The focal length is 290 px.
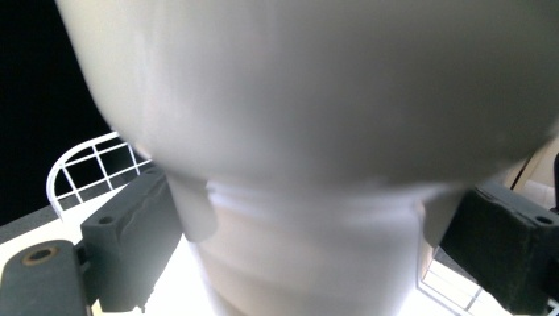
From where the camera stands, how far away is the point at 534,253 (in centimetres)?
6.5

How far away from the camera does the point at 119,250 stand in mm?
66

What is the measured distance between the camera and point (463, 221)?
79mm

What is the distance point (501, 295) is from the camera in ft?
0.24

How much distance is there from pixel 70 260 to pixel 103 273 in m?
0.01

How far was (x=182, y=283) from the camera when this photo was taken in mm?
418

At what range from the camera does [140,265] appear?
7.4cm

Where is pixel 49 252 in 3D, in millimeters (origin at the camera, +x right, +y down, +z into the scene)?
(-51, 21, 63)

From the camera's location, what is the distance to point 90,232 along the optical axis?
0.212ft

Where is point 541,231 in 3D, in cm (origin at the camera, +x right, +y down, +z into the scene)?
(5.8, 1.6, 6.3)

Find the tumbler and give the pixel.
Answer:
(317, 99)

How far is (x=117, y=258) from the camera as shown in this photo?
2.64 inches
